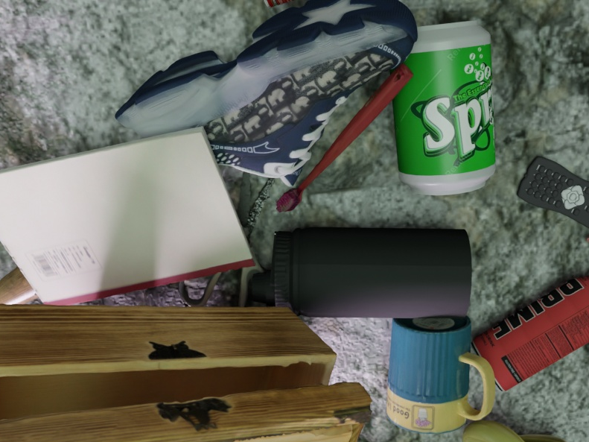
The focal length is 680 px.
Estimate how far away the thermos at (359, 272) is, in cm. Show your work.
Edge pixels: (251, 276), (472, 275)
Physical size across the view: about 21.0 cm
Size in the image = sqrt((472 - 251)^2 + (276 - 275)^2) = 221 px
Depth = focal length * physical size / size in the image = 680 * 21.0 / 221 = 64.6 cm
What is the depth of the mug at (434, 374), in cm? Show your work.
Edge pixels: (439, 316), (439, 433)
Physical size across the view: about 11.6 cm
Size in the image = 433 - 316 = 117 px
Depth = focal length * physical size / size in the image = 680 * 11.6 / 117 = 67.4 cm
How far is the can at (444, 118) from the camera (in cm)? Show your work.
Edge pixels: (440, 24), (446, 194)
Physical size across the view: about 15.0 cm
Size in the image = sqrt((446 - 440)^2 + (194 - 24)^2) = 170 px
Depth = focal length * physical size / size in the image = 680 * 15.0 / 170 = 60.0 cm
